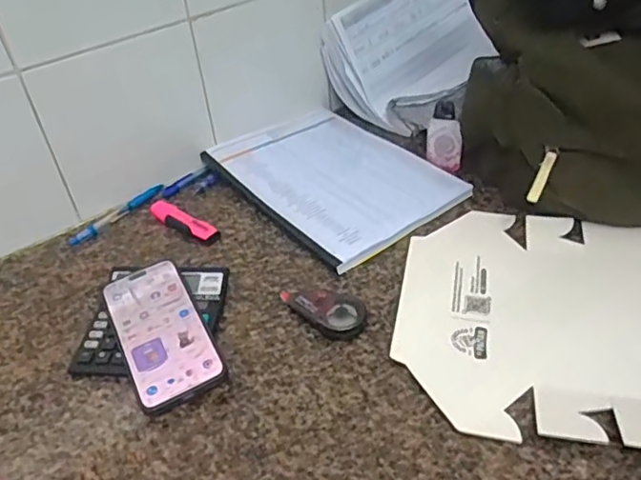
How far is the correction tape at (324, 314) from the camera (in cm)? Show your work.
Edges: (280, 299), (367, 317)
Physical size ≈ 8.7 cm
Size in the image = sqrt((367 - 280)^2 + (317 - 299)^2) = 89 px
Focal length ≈ 590 px
Distance = focal length * physical size / size in the image = 590 * 8.7 / 89 = 57.7 cm
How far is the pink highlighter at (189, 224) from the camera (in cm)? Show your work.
Edges: (150, 205), (216, 239)
Physical size ≈ 8.8 cm
Size in the image = sqrt((216 - 150)^2 + (239 - 205)^2) = 74 px
Distance = focal length * physical size / size in the image = 590 * 8.8 / 74 = 70.2 cm
